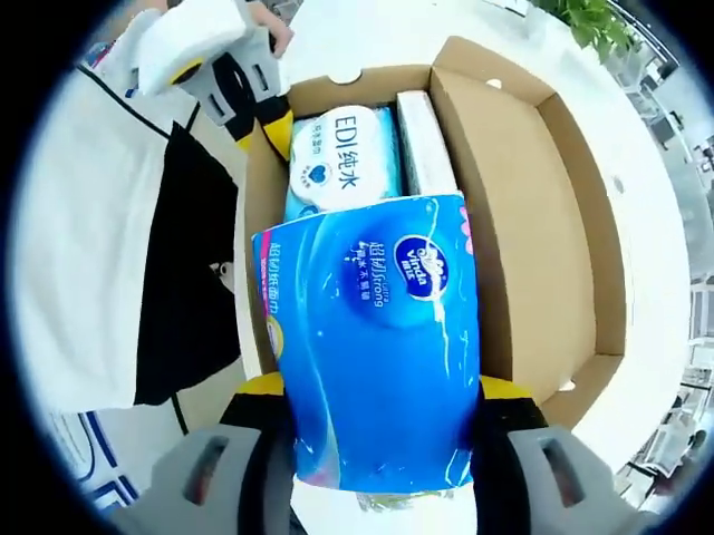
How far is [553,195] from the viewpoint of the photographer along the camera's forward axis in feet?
0.512

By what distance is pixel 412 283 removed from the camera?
0.255 ft

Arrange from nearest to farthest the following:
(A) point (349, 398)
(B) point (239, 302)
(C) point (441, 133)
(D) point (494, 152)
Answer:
1. (A) point (349, 398)
2. (D) point (494, 152)
3. (C) point (441, 133)
4. (B) point (239, 302)

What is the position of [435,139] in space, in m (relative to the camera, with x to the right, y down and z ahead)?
(0.047, -0.105, 0.159)

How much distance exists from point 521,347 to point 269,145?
0.820ft

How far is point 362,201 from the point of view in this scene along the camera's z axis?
161 millimetres

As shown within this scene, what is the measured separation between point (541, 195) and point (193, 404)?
174.2cm

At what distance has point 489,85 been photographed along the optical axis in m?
0.158

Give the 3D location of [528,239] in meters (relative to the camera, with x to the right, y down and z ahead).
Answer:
(0.105, -0.023, 0.137)

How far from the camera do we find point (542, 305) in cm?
13.4

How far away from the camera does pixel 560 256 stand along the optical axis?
14.8cm

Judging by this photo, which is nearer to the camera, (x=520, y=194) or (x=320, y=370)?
(x=320, y=370)

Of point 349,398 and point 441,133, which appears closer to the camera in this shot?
point 349,398

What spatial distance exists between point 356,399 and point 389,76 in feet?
0.756

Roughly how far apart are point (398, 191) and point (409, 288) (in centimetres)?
11.8

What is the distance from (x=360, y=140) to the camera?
16.7 cm

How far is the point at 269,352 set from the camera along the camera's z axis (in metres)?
0.136

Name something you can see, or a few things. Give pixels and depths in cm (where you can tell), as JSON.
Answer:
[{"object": "white carton", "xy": [422, 145], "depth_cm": 16.0}, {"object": "open cardboard shoe box", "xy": [552, 245], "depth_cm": 14.6}, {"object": "blue tissue pack", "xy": [374, 340], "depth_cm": 7.7}, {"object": "wet wipes pack", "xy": [335, 156], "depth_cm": 16.6}, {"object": "green plant", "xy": [586, 17]}]
